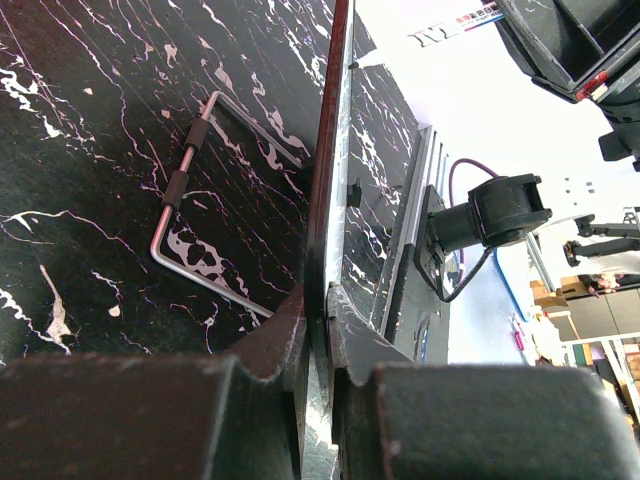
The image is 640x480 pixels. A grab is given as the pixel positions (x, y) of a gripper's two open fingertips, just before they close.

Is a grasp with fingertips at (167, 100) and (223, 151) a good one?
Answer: Yes

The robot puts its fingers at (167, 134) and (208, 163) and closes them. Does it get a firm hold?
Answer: Yes

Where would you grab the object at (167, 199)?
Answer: [[171, 138], [205, 160]]

